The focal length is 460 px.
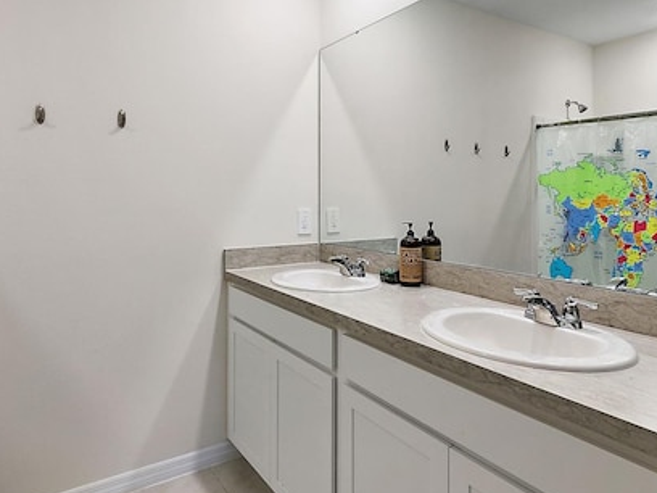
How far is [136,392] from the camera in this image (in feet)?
6.41

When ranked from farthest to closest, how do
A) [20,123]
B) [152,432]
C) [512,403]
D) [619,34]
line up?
[152,432] > [20,123] > [619,34] > [512,403]

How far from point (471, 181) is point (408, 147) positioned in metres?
0.36

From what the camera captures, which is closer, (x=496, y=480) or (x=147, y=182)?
(x=496, y=480)

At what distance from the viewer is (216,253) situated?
2.10 meters

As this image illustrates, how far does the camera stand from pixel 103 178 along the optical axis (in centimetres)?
180

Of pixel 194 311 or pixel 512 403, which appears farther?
pixel 194 311

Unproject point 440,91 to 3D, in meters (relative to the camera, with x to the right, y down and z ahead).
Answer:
(0.44, -0.62, 1.80)

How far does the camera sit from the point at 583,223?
1.40m

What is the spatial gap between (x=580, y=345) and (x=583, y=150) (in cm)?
57

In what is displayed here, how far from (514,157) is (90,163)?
157cm

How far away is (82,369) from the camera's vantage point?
1.84 meters

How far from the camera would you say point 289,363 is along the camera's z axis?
1653 mm

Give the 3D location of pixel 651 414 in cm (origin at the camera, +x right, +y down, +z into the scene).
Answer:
(51, 26, 78)

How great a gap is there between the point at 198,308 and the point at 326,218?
0.76 metres

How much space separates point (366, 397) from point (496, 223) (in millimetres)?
760

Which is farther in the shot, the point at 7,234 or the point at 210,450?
the point at 210,450

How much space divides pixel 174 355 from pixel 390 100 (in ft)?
4.80

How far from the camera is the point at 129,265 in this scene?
1.89m

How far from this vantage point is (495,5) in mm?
1570

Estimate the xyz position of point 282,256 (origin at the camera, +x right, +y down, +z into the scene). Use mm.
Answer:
(-227, 45, 2267)

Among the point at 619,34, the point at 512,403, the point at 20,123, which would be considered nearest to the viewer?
the point at 512,403

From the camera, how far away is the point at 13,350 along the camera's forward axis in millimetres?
1701
